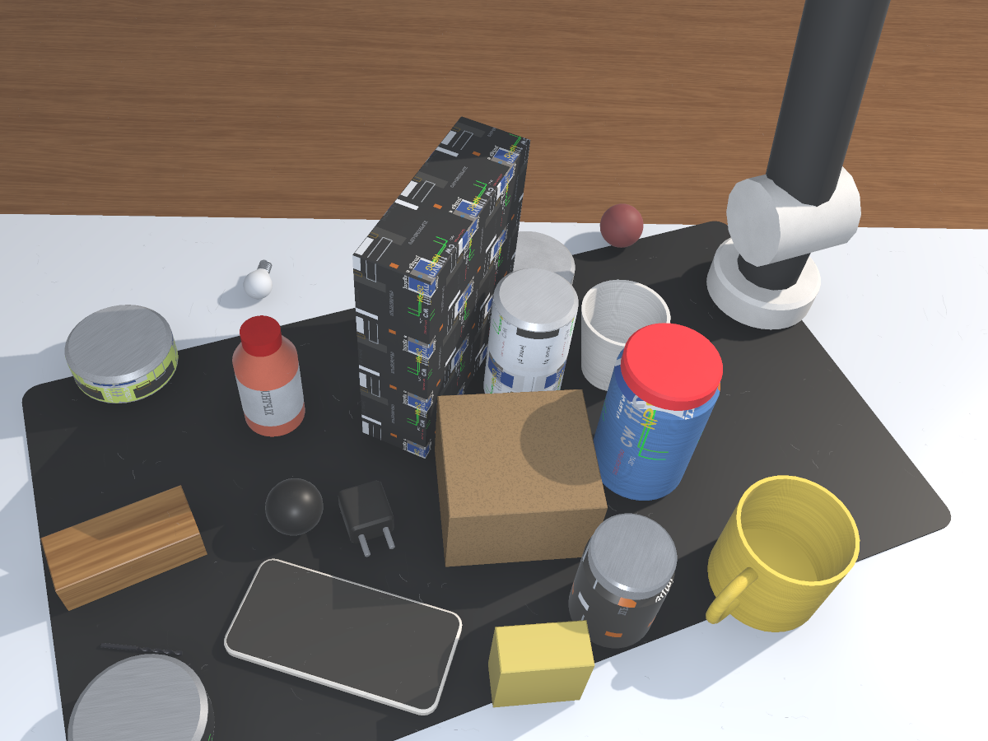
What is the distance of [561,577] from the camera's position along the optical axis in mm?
709

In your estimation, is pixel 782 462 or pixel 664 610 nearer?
pixel 664 610

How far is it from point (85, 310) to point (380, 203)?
125.0 centimetres

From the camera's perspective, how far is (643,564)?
615 mm

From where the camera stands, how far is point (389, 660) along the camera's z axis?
0.651 metres

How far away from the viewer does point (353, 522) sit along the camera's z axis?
2.285 feet

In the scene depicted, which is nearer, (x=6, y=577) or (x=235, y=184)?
(x=6, y=577)

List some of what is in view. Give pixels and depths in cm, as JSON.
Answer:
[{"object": "mug", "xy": [789, 546], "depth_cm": 73.6}, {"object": "jar", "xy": [622, 580], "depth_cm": 60.6}]

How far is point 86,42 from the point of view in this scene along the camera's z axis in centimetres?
231.9

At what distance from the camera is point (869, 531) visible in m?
0.755

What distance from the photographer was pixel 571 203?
2.089 meters

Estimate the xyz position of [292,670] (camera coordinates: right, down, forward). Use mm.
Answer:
(-138, 206, 642)

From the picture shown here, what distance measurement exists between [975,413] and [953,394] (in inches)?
0.98

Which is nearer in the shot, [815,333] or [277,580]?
[277,580]

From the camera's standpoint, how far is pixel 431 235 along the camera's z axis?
629 mm

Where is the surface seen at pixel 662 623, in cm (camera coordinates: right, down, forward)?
(12.5, 18.7, 69.2)

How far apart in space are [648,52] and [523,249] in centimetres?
180.9

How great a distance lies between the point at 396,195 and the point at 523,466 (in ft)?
4.844
